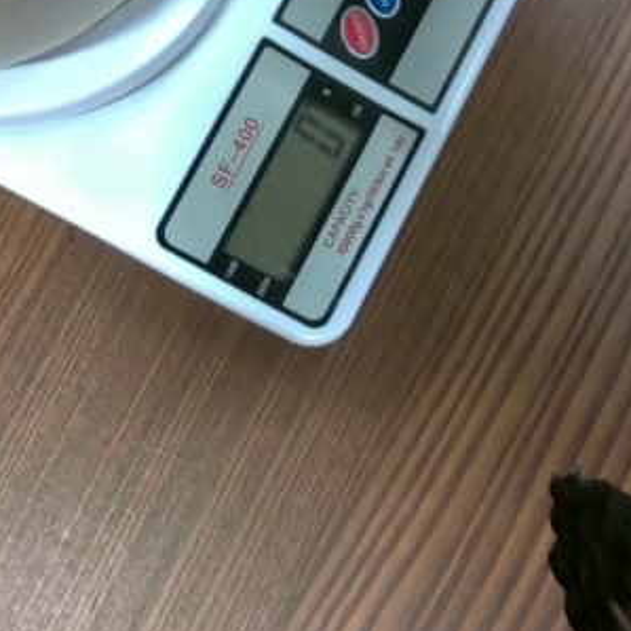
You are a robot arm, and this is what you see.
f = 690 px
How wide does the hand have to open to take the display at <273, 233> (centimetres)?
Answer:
2.0 centimetres
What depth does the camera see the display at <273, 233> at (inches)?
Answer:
7.8 inches
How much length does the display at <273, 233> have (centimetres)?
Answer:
5.1 centimetres
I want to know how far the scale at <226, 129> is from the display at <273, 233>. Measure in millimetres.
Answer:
33 millimetres
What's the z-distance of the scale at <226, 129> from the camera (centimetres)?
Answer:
19.7 centimetres
